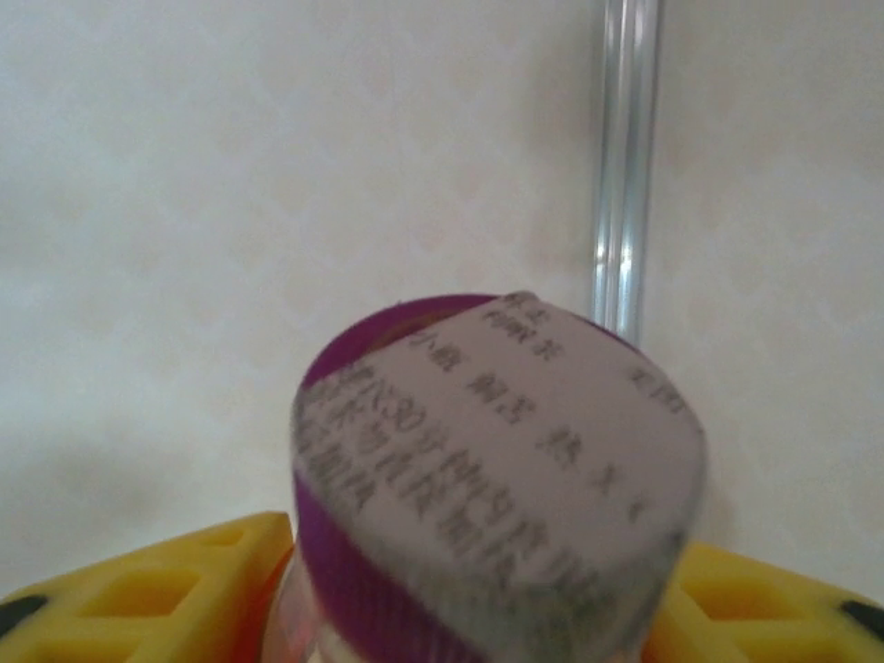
Prompt: how much further forward from the fingertips to the metal post
Response: 0.368 metres

Prompt: The metal post left of the gripper? Yes or no?
Response: no

Prompt: Up or down in my own frame, to aim at the small bottle?
Response: up

Prompt: Quick one: lateral offset from the jaws to the small bottle?
Response: right by 0.005 metres

Prompt: In the wrist camera, up or down from the end effector centerline, how far is the metal post?
Response: up by 0.027 metres

